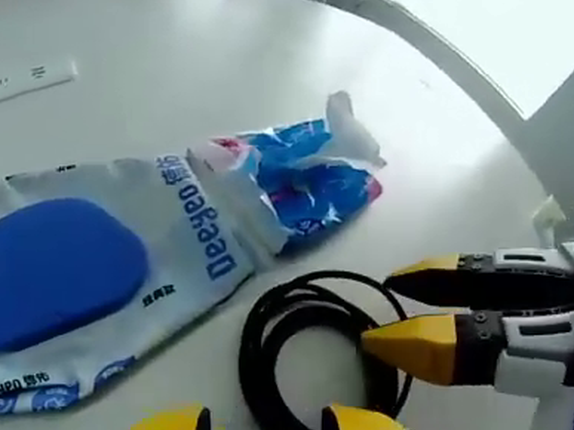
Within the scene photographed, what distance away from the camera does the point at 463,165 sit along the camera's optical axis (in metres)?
0.423

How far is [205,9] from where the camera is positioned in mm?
421

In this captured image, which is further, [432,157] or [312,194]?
[432,157]

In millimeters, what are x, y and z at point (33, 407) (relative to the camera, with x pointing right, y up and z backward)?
(-121, -85, -91)

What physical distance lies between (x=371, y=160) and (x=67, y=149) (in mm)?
234

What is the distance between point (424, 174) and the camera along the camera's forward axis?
0.343 m

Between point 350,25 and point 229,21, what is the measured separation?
0.383 meters

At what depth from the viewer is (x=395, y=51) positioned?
2.283ft

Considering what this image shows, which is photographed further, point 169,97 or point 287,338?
point 169,97

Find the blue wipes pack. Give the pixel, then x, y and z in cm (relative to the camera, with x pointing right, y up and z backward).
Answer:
[304, 174], at (1.2, 2.9, -22.3)

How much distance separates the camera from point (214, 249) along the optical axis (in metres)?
0.176

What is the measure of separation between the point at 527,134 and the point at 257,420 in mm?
1952

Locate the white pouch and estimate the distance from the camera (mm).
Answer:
[60,278], 130 mm

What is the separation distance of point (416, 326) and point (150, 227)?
0.153m

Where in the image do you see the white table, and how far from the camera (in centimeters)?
(163, 63), 28.7 centimeters

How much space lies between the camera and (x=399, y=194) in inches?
11.59

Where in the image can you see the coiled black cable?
(319,366)

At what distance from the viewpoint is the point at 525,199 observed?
0.518 meters

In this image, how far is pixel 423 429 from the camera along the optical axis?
16.4 cm

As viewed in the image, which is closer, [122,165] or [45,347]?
[45,347]

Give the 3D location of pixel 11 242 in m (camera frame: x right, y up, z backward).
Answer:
(-0.154, -0.008, -0.126)
